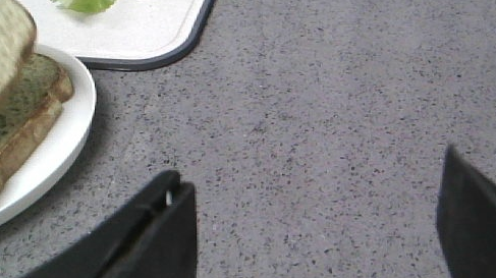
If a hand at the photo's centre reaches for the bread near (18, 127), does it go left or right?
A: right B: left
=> B
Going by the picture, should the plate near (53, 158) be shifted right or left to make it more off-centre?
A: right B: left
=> B
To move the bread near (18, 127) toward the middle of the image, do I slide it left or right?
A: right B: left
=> A
